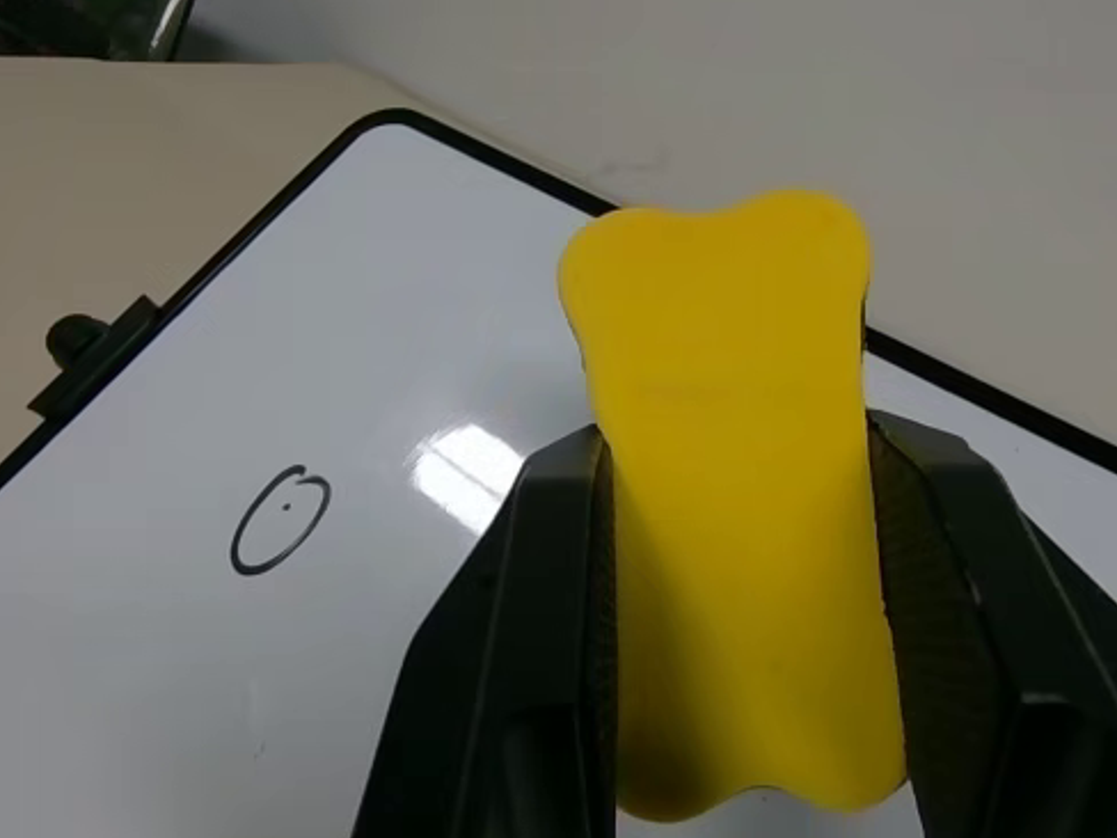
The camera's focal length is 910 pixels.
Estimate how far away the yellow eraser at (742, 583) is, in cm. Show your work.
Physical span ≈ 6.2 cm
Edge pixels: (709, 211), (761, 788)
Apparent span = √((761 − 709)² + (788 − 211)²) = 579 px
Distance from the camera = focal length × physical span / apparent span = 910 × 6.2 / 579 = 9.7 cm
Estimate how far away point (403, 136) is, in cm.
21.4
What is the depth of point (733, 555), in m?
0.091
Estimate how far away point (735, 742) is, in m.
0.089
